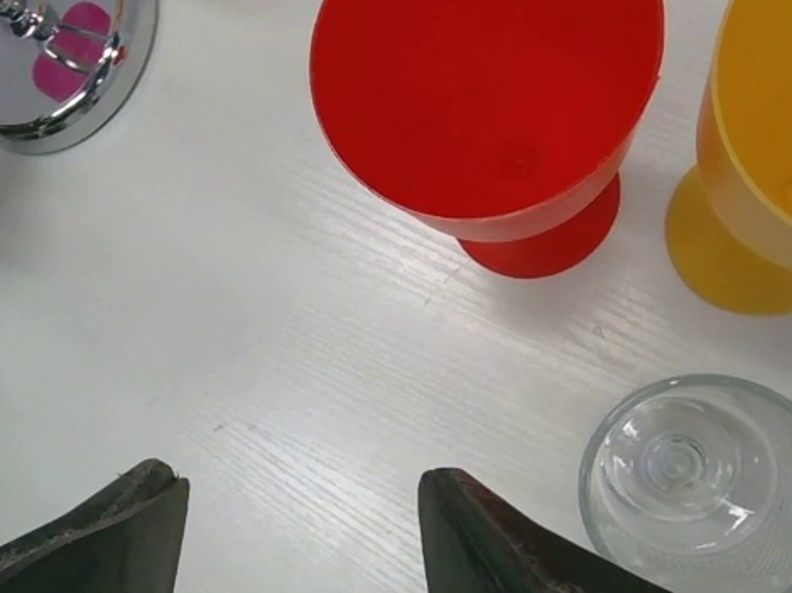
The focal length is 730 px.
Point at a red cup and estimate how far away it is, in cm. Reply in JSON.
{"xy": [483, 87], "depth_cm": 23.0}
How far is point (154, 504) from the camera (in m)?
0.123
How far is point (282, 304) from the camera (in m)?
0.371
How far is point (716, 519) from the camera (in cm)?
29.0
